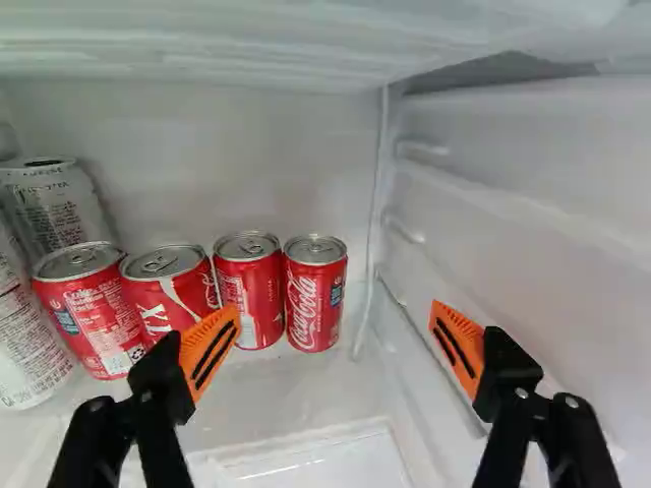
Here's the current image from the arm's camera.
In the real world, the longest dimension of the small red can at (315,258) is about 4.4 inches.
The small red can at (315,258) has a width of 2.0 inches.
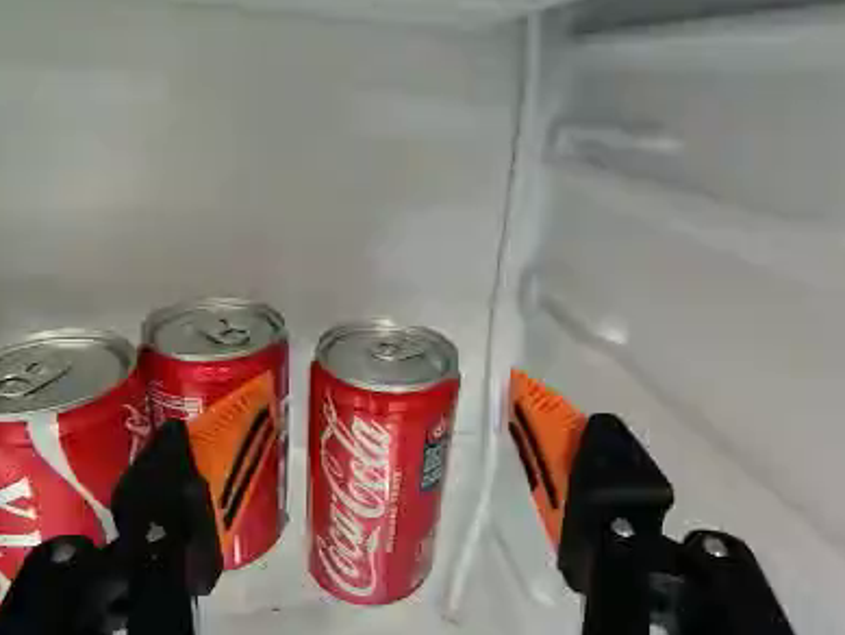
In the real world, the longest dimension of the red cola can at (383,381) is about 4.4 inches.
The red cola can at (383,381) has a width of 2.0 inches.
